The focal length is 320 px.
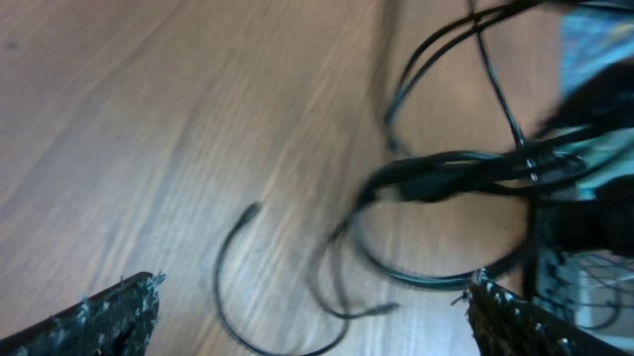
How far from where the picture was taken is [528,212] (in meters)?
0.484

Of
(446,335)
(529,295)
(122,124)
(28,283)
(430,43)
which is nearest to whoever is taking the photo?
(28,283)

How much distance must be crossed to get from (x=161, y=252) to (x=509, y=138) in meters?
0.533

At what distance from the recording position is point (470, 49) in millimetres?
572

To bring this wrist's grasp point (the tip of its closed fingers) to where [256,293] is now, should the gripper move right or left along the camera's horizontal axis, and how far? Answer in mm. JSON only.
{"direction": "left", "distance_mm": 64}

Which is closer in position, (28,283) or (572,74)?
(28,283)

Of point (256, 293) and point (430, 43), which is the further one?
point (430, 43)

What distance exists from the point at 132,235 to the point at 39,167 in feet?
0.371

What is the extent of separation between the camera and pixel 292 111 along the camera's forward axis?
421 millimetres

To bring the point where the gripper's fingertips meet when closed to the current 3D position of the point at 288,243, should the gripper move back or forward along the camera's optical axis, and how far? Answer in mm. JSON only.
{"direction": "forward", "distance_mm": 267}

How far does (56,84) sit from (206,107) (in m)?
0.155

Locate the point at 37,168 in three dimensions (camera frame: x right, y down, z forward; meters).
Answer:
(-0.277, -0.010, 0.313)

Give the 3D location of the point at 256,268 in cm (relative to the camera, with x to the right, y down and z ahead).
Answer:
(-6.6, 9.6, 34.3)

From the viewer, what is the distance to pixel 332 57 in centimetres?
47.1

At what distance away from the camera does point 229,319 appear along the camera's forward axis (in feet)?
1.046

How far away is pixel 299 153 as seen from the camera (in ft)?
1.322

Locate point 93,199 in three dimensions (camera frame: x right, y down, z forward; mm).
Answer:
(-224, 21, 319)

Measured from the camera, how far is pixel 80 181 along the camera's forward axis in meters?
0.321

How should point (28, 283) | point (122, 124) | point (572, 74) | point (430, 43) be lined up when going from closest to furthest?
point (28, 283)
point (122, 124)
point (430, 43)
point (572, 74)

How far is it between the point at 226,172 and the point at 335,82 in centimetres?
20.3

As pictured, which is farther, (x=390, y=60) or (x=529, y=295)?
(x=390, y=60)

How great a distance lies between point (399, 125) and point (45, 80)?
1.412 ft

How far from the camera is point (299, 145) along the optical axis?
16.01 inches

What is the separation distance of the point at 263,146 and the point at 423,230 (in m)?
0.232

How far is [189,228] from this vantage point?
1.102ft

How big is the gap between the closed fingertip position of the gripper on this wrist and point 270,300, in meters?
0.263

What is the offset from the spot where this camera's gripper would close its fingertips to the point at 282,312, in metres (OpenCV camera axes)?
(-0.036, 0.107, 0.240)
